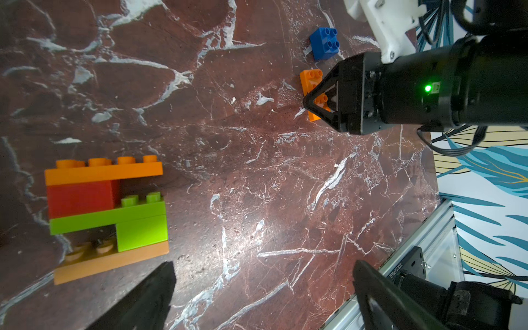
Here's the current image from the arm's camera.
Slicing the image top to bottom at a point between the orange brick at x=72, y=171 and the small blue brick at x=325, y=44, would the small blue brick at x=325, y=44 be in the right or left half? Right.
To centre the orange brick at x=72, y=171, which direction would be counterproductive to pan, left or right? Right.
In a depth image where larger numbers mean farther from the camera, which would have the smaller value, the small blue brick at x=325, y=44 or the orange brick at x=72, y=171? The orange brick.
